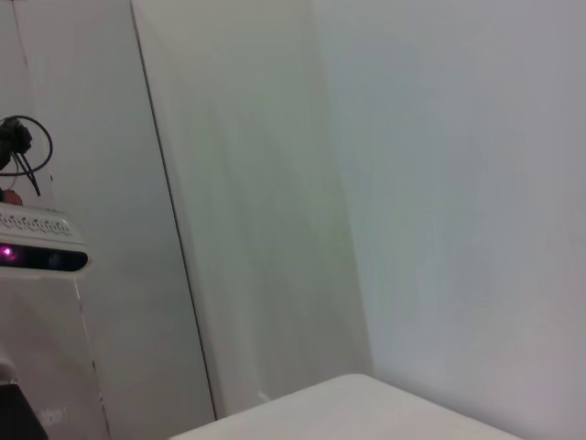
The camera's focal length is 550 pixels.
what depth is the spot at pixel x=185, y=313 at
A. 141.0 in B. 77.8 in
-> B. 77.8 in
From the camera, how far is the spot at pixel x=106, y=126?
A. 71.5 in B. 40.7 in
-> A. 71.5 in
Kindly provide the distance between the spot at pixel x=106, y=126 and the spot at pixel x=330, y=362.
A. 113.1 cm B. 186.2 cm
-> A. 113.1 cm
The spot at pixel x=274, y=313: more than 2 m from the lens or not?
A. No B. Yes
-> A. No
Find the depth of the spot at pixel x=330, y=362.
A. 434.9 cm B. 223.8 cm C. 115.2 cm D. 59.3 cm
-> C. 115.2 cm
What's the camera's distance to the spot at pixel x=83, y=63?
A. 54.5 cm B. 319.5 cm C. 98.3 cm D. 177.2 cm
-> D. 177.2 cm
